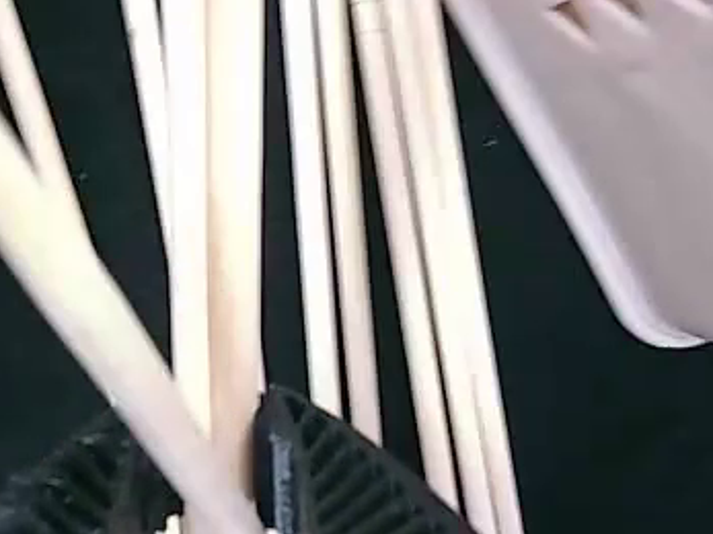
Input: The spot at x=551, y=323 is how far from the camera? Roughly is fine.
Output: Around 0.21 meters.
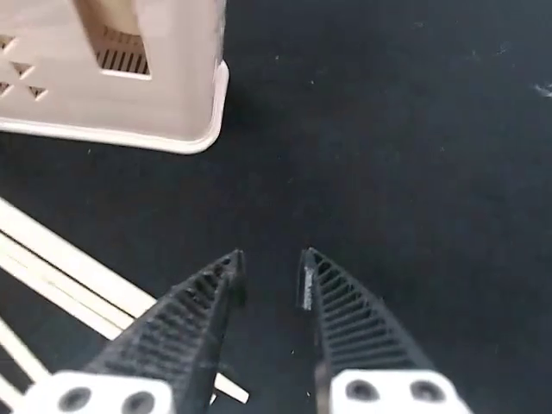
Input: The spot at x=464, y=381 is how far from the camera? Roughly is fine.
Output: Around 0.19 meters.
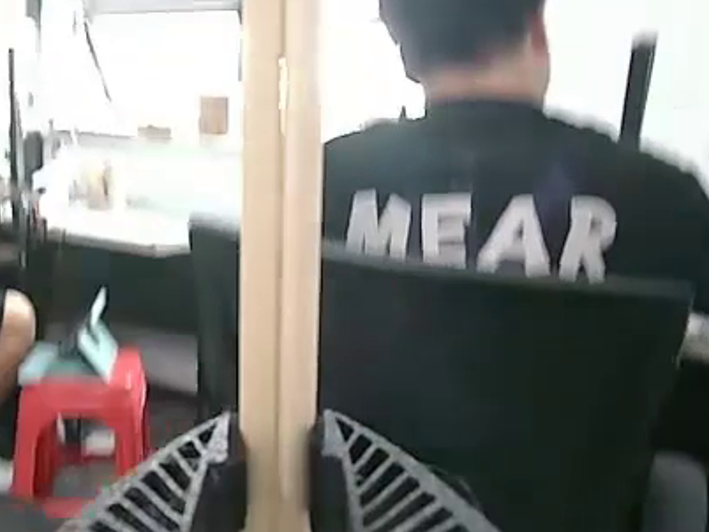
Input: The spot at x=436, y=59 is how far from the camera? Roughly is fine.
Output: Around 0.82 meters.
